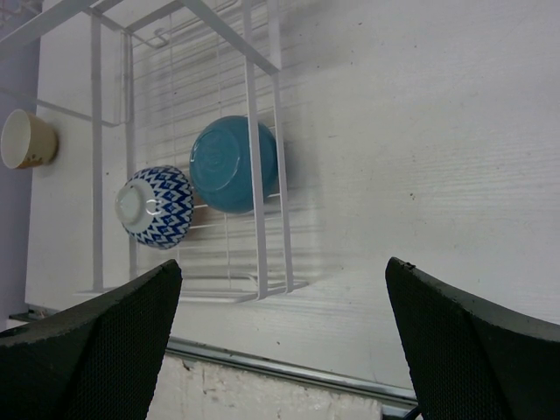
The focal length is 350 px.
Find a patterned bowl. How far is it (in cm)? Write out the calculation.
Location: (154, 205)
Opposite edges: (131, 178), (186, 233)
Apparent size = √((186 − 131)² + (233 − 178)²) = 78 px
True size ≈ 9.7 cm
Depth = focal length × true size ÷ apparent size = 350 × 9.7 ÷ 78 = 43.5 cm
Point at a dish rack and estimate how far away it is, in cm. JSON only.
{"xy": [197, 61], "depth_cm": 51.5}
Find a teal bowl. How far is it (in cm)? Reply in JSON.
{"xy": [220, 155], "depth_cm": 36.5}
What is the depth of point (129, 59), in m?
0.577
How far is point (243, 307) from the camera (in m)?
0.451
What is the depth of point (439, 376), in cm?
9.8
